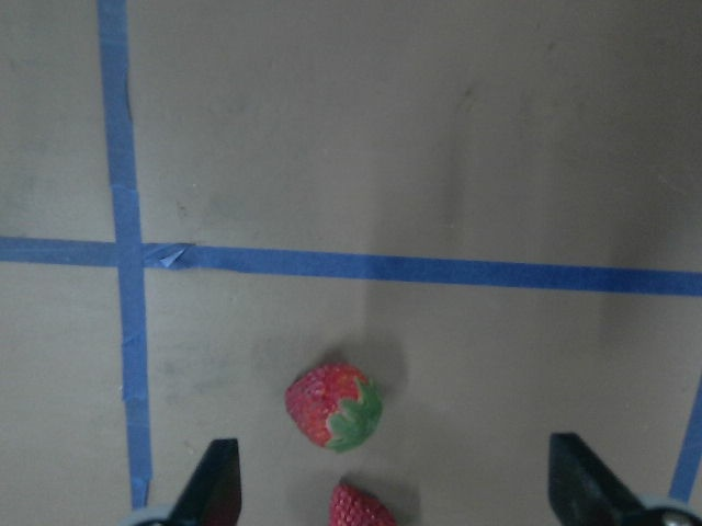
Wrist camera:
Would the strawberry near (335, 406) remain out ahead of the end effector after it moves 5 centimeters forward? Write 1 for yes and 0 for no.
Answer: 0
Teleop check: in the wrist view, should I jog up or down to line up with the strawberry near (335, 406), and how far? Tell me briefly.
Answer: 0.5 centimeters up relative to the gripper axis.
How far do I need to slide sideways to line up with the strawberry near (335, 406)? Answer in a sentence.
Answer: That's 1.9 centimeters left.
